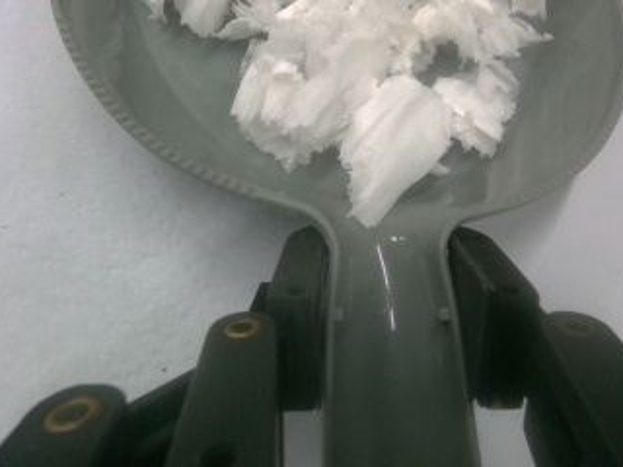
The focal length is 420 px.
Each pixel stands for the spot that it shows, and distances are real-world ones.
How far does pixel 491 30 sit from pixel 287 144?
8.5 centimetres

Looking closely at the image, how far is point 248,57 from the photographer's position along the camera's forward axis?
127 mm

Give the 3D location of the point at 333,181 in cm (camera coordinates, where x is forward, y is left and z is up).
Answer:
(10.3, -0.6, 1.3)

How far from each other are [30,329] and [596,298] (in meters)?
0.171

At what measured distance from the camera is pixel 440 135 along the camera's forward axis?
10.6 centimetres

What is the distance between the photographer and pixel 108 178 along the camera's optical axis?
0.436 ft

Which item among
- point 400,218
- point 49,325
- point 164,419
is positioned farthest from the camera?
point 49,325

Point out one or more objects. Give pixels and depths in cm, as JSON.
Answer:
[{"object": "scraps", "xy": [370, 96], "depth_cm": 11.0}]

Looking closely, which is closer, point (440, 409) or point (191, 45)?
point (440, 409)

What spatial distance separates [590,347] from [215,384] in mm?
55

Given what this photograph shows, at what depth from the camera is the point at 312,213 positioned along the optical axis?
9.1 cm

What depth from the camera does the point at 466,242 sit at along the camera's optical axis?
8.8 centimetres

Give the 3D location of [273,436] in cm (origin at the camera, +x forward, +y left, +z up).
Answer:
(5.1, 0.4, -2.4)

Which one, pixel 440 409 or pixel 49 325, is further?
pixel 49 325

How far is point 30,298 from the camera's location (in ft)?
0.394

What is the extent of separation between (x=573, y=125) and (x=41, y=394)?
163 mm

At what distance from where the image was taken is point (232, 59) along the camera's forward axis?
13.2 cm

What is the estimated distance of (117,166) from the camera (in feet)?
0.440
